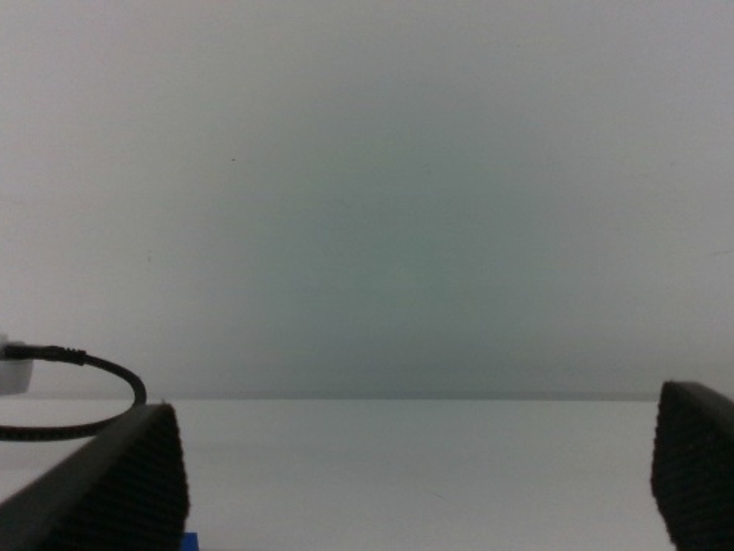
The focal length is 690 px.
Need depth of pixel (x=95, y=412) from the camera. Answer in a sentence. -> It's 61.5 centimeters away.
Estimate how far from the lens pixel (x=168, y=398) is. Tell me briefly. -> About 69.1 centimeters.
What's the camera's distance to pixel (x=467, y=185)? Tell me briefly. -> Approximately 62.0 centimeters.
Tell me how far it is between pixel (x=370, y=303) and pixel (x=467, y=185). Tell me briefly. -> ~14.2 centimeters
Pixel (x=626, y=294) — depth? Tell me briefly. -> Depth: 64.1 centimeters.
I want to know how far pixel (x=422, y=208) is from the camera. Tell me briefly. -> 62.8 centimeters from the camera.
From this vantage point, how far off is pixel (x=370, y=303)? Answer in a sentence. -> The depth is 65.5 centimeters.
